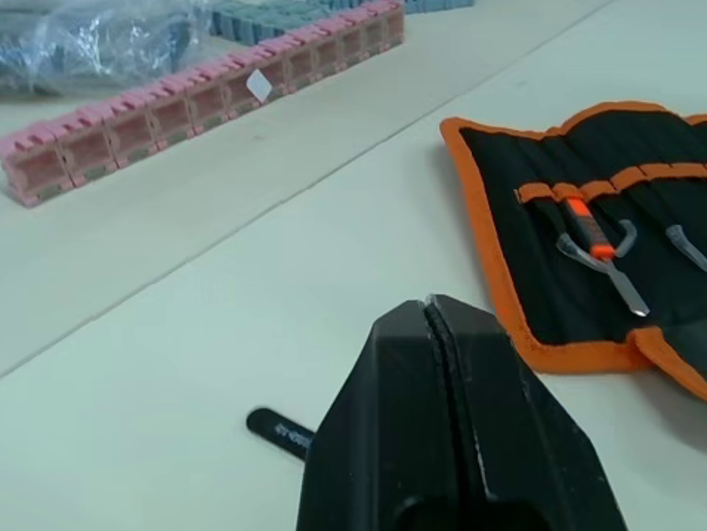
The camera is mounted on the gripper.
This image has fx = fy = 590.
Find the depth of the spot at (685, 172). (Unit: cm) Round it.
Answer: 27 cm
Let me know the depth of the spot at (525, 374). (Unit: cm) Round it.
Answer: 7 cm
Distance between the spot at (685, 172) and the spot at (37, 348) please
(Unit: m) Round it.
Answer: 0.29 m
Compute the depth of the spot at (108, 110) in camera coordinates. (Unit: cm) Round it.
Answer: 32 cm
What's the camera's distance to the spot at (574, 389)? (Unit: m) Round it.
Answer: 0.19 m
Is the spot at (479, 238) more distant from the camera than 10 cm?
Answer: yes
